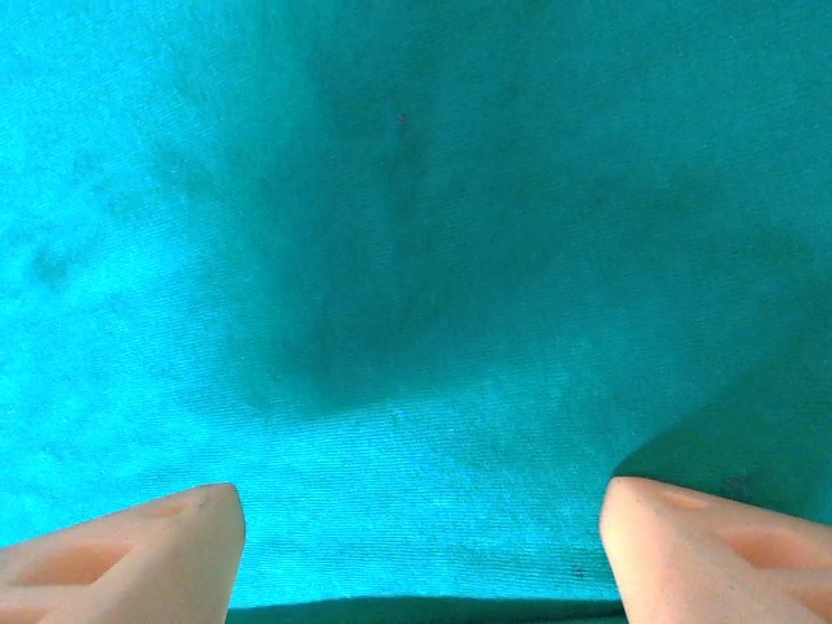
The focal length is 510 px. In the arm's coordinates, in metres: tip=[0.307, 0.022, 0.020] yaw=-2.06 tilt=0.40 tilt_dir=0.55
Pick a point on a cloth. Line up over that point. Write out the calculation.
Cloth: pixel (406, 269)
Where the gripper would land: (443, 474)
Gap right in the picture ≈ -0.006 m
Gap up in the picture ≈ 0.042 m
Picture right, in the arm's axes = (cos(yaw), sin(yaw)) = (cos(-2.06), sin(-2.06)) = (-0.470, -0.883)
Picture up, in the arm's axes = (-sin(yaw), cos(yaw)) = (0.883, -0.470)
Move = gap right × picture right + gap up × picture up = -0.006 × (-0.470, -0.883) + 0.042 × (0.883, -0.470) = (0.040, -0.014) m
Target = tip + move = (0.307, 0.022) + (0.040, -0.014) = (0.347, 0.008) m
Distance to move = √(0.040² + (-0.014)²) = 0.042 m
Lined up before moving (within 0.02 m)? 0.042 ≥ 0.02, so no
